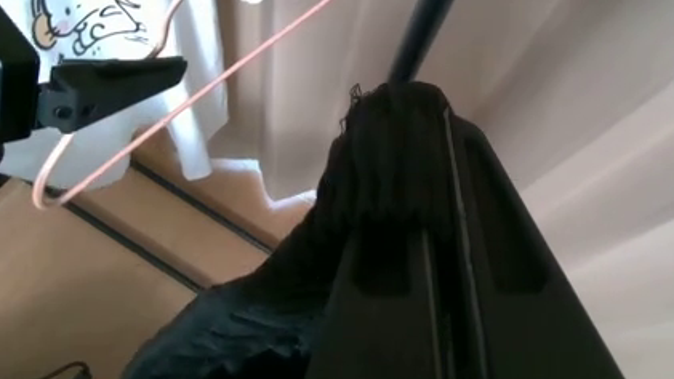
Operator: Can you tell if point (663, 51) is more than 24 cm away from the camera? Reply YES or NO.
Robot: YES
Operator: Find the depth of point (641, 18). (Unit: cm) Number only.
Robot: 44.1
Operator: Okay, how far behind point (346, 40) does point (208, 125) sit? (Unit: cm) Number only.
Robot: 13.8
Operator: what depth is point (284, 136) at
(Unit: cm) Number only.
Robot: 101.8
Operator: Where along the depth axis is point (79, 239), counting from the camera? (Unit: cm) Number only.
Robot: 125.5
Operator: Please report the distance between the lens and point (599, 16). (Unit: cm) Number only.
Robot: 48.1
